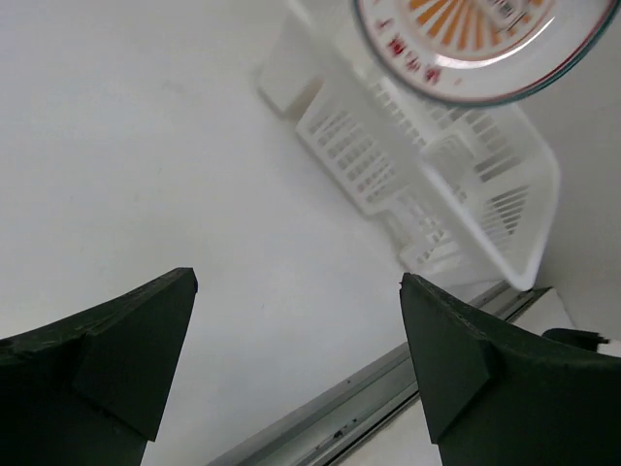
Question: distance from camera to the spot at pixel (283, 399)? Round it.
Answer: 0.38 m

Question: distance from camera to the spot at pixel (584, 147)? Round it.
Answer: 0.64 m

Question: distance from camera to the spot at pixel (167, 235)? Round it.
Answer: 0.38 m

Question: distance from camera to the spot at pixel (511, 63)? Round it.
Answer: 0.29 m

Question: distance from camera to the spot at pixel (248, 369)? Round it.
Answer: 0.37 m

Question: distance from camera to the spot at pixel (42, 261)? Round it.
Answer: 0.31 m

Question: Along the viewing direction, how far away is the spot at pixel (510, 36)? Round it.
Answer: 0.29 m

